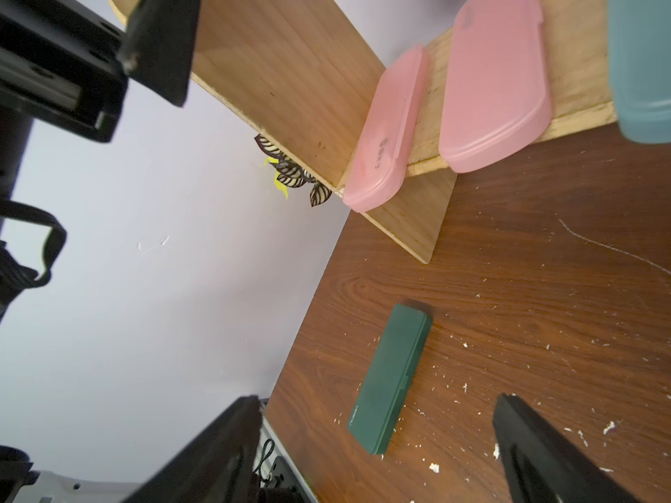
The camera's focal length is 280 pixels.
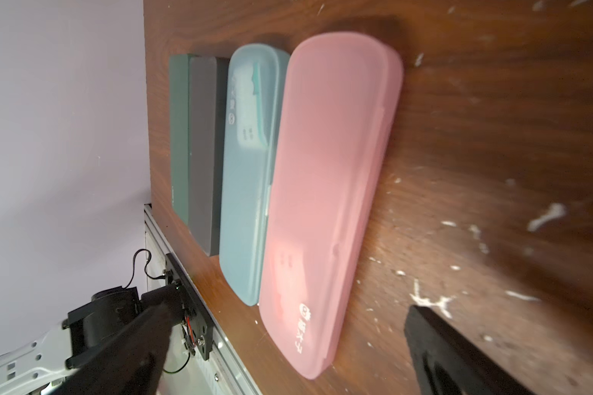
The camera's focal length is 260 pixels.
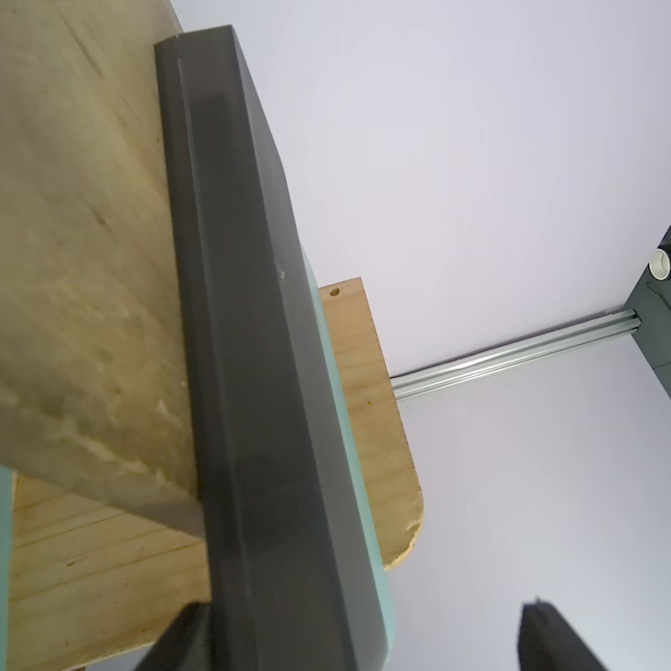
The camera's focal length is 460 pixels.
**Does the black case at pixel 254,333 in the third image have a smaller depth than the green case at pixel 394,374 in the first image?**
Yes

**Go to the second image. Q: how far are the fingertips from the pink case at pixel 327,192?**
Approximately 80 millimeters

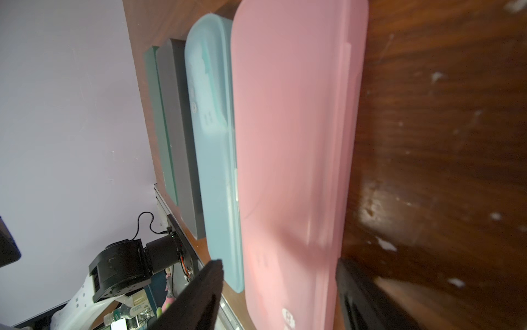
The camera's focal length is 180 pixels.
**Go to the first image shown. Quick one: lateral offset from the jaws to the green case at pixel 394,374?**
Right: 40 millimeters

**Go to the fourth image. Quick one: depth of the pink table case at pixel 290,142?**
Approximately 88 millimeters

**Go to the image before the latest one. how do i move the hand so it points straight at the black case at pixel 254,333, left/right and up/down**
Left: 33 millimeters; up: 40 millimeters

